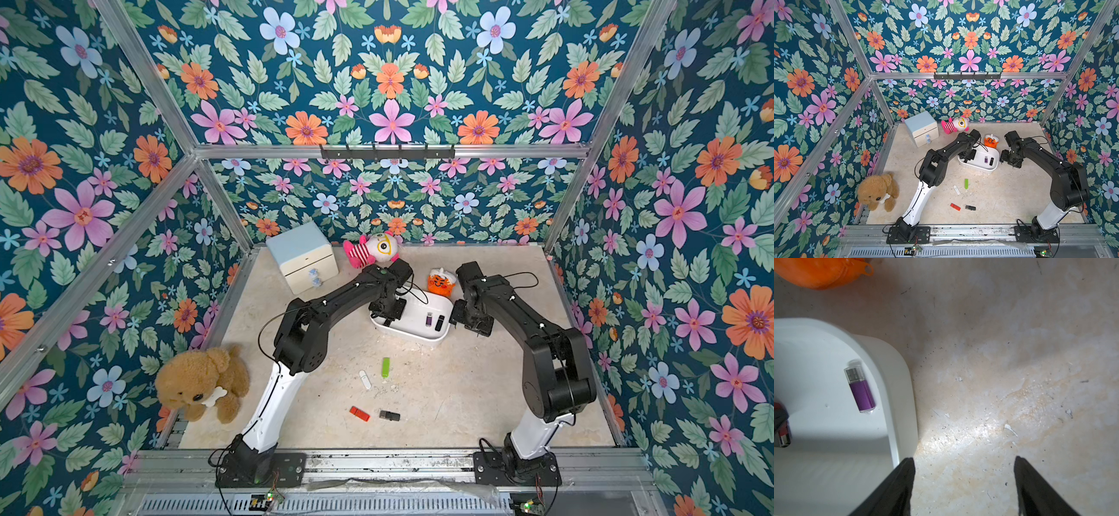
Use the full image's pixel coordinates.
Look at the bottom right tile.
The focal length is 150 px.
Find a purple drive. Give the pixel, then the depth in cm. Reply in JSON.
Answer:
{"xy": [861, 388], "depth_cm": 17.0}

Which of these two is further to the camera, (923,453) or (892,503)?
(923,453)

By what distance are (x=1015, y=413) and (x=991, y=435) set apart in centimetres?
3.7

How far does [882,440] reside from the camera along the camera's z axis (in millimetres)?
193

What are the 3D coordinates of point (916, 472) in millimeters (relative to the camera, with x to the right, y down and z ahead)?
(-40, 108, 201)

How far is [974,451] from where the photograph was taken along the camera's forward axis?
0.177 meters

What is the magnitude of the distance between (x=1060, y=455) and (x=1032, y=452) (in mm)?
31

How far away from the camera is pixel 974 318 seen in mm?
139

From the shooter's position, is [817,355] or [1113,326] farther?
[817,355]

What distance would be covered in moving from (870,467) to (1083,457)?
0.840 ft

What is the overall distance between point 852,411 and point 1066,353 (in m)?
0.246

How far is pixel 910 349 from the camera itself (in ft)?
0.516

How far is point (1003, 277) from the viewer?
4.94 inches

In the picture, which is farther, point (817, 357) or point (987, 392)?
point (817, 357)

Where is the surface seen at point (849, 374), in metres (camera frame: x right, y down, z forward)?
(-0.108, -0.014, 0.173)

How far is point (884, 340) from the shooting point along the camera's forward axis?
0.524 feet

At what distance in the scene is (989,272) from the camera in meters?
0.127

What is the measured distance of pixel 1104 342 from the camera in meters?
0.123
